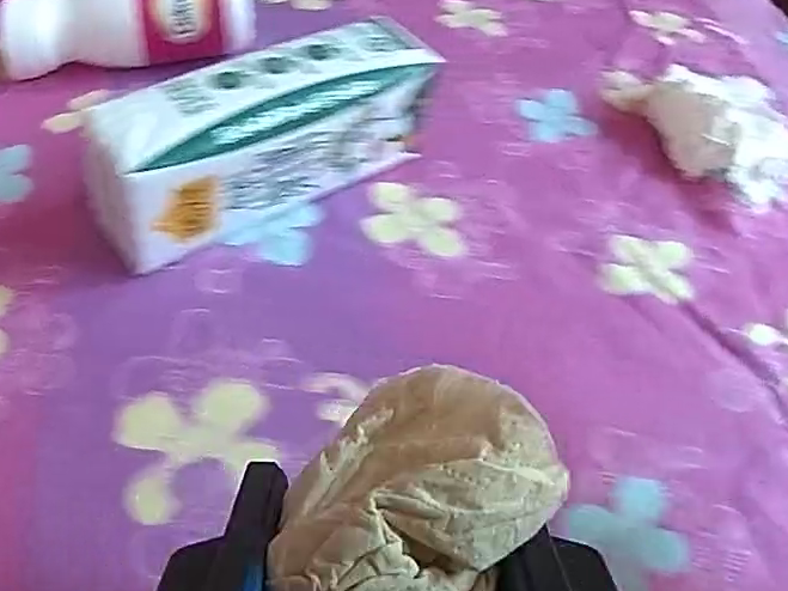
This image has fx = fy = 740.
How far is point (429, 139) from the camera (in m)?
0.29
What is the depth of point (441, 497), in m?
0.09
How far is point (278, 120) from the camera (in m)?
0.22
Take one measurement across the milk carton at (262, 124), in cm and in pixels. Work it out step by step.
Physical size ≈ 5.4 cm
Opposite edges: (237, 56), (293, 205)
Size in the image = √((293 − 237)² + (205 − 56)²) = 159 px
